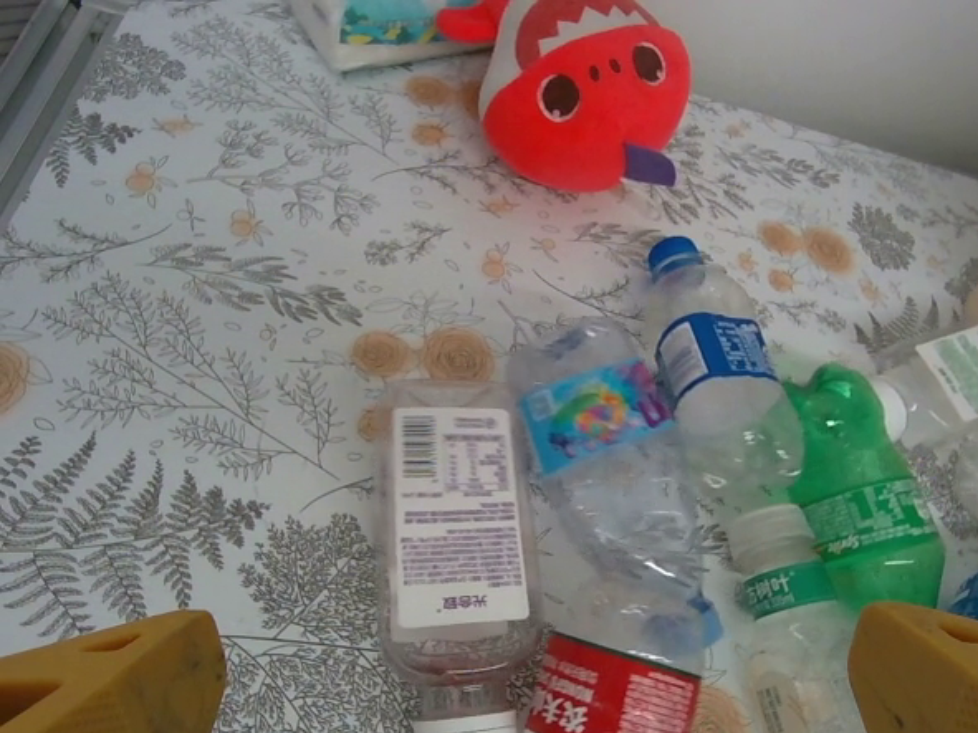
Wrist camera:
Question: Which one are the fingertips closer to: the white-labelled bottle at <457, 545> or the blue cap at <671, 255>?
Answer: the white-labelled bottle

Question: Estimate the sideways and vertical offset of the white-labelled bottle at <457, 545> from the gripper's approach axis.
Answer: 1.2 inches to the left / 3.9 inches down

